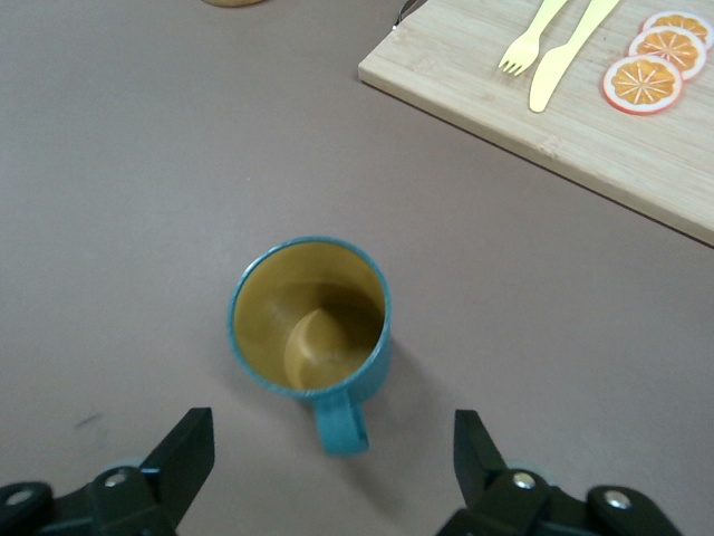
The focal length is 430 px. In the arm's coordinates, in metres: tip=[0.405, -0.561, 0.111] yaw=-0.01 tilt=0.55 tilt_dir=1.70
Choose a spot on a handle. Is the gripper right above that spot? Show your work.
Handle: pixel (338, 415)
Going straight down, the gripper lands at: (347, 445)
Gap right in the image ~ -0.003 m
Gap up in the image ~ 0.013 m
Image right, in the arm's axes = (cos(yaw), sin(yaw)) = (cos(-0.01), sin(-0.01)) = (1.000, -0.010)
Image up, in the arm's axes = (-sin(yaw), cos(yaw)) = (0.010, 1.000)
Move = gap right * image right + gap up * image up = -0.003 * (1.000, -0.010) + 0.013 * (0.010, 1.000) = (-0.003, 0.013) m
Target = tip + move = (0.405, -0.561) + (-0.003, 0.013) = (0.402, -0.548) m
Length of the move = sqrt((-0.003)**2 + 0.013**2) = 0.013 m
Lined up (within 0.02 m)? 0.013 < 0.02, so yes
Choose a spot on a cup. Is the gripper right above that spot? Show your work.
Cup: pixel (310, 304)
Going straight down, the gripper lands at: (347, 445)
Gap right in the image ~ -0.033 m
Gap up in the image ~ 0.098 m
Image right, in the arm's axes = (cos(yaw), sin(yaw)) = (cos(-0.01), sin(-0.01)) = (1.000, -0.010)
Image up, in the arm's axes = (-sin(yaw), cos(yaw)) = (0.010, 1.000)
Move = gap right * image right + gap up * image up = -0.033 * (1.000, -0.010) + 0.098 * (0.010, 1.000) = (-0.032, 0.098) m
Target = tip + move = (0.405, -0.561) + (-0.032, 0.098) = (0.373, -0.463) m
Length of the move = sqrt((-0.032)**2 + 0.098**2) = 0.103 m
Lined up (within 0.02 m)? 0.103 >= 0.02, so no
